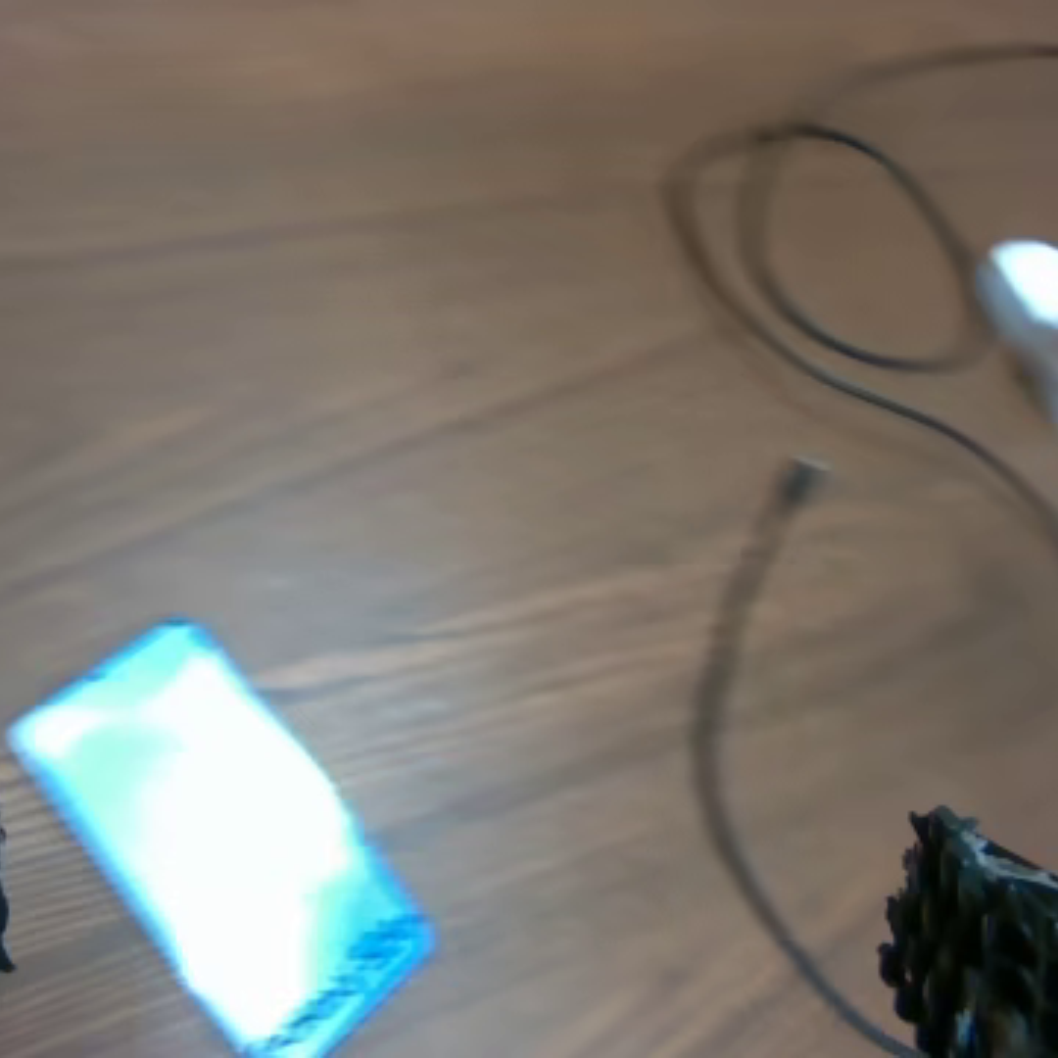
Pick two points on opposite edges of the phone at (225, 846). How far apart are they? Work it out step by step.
Real size ~ 8.0 cm
Opposite edges: (136, 912), (325, 773)
Size in the image = sqrt((325 - 136)**2 + (912 - 773)**2) = 235 px
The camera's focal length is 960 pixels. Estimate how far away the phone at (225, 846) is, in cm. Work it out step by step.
Distance = focal length * real size / size in the image = 960 * 8.0 / 235 = 32.7 cm
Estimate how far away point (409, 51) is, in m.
0.537
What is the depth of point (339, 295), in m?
0.459
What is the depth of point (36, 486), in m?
0.382
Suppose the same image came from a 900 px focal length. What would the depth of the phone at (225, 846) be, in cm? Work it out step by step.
Distance = focal length * real size / size in the image = 900 * 8.0 / 235 = 30.6 cm
